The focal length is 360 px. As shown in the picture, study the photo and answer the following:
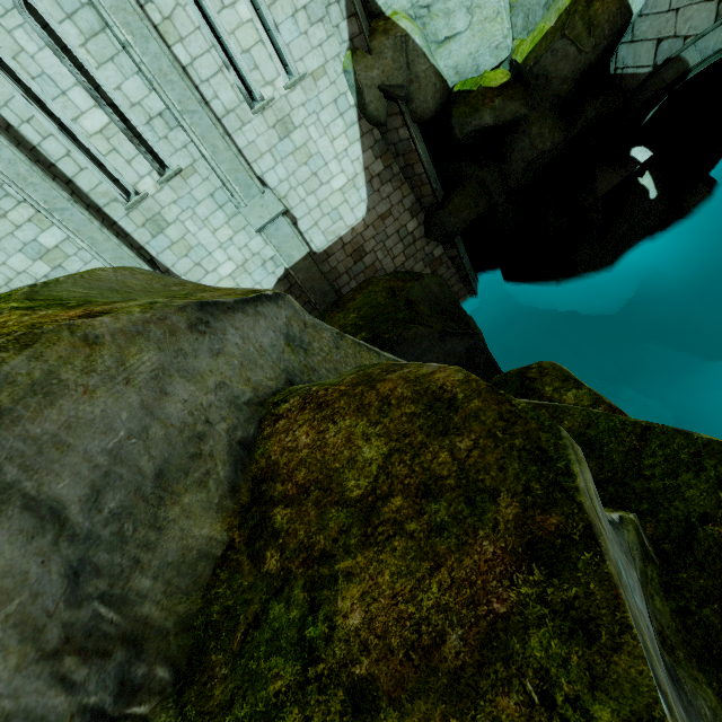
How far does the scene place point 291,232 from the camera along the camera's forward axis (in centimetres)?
885

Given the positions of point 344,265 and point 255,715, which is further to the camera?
point 344,265

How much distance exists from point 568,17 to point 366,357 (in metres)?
8.14

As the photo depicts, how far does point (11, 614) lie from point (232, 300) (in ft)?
6.20

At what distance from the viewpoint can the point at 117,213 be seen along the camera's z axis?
774 centimetres

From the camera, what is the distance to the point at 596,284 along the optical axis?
1173 centimetres

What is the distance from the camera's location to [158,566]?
1.51 m

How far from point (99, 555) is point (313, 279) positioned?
8799mm

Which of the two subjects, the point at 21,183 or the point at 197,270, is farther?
the point at 197,270

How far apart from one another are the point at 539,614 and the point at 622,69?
37.4 ft

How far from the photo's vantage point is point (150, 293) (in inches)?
124

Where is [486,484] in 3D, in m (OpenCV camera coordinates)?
(0.51, 0.50, 1.46)

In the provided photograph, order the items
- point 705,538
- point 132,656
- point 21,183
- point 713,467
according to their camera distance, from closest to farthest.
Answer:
point 132,656
point 705,538
point 713,467
point 21,183

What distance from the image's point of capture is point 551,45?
7086mm

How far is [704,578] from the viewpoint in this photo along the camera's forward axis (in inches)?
83.4

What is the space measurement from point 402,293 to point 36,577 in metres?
8.12

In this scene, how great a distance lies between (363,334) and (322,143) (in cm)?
494

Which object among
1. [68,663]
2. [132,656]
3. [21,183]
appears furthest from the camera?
[21,183]

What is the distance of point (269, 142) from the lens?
8.38 meters

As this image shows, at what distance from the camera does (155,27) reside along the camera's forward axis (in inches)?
259

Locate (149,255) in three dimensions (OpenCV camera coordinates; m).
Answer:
(-4.93, -2.46, 8.42)

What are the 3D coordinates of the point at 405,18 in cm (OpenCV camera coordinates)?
(100, -765, 807)

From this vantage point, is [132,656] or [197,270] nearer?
[132,656]
